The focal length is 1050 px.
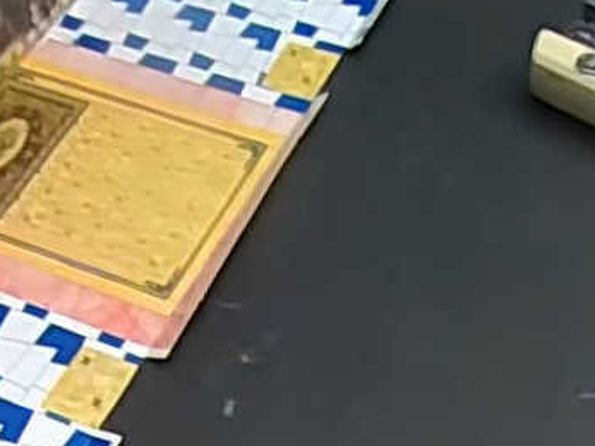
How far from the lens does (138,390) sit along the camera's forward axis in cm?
38.7

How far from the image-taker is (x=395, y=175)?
16.92 inches

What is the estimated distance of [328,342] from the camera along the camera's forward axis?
15.22 inches

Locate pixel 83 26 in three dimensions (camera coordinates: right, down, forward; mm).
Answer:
(-96, -88, 509)

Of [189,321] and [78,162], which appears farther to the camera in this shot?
[78,162]

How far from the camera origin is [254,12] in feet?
1.645

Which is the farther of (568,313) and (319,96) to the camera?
(319,96)

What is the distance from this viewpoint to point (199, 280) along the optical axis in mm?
409

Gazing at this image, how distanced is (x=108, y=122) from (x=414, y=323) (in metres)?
0.166

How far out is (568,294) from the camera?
38.3 centimetres

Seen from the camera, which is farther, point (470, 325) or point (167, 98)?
point (167, 98)

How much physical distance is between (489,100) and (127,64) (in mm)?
163

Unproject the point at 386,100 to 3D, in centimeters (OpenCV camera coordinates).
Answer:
(3.8, -5.1, 45.4)

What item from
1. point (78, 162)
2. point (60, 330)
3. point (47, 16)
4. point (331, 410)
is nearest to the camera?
point (331, 410)

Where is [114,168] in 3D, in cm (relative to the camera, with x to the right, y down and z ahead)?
(-7.5, -2.1, 45.3)

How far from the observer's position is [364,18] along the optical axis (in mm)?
487

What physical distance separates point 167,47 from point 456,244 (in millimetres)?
171

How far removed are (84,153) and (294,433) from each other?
164 millimetres

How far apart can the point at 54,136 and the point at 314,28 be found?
0.123 metres

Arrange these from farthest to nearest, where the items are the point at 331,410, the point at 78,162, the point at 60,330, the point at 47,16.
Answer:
the point at 47,16 > the point at 78,162 > the point at 60,330 > the point at 331,410

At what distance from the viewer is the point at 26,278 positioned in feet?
1.396

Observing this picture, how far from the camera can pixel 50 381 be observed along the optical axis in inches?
15.52

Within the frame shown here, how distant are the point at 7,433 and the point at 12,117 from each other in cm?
15.5
